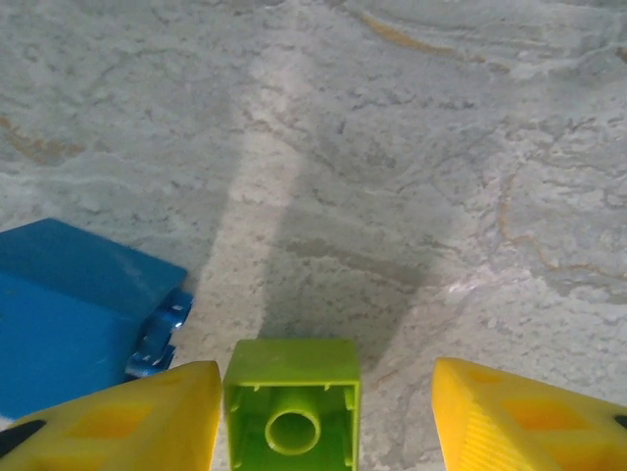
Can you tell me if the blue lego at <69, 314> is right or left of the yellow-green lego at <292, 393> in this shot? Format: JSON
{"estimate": "left"}
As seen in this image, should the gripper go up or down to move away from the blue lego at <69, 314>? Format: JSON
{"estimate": "down"}
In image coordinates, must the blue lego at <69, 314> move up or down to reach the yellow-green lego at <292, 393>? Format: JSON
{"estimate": "down"}
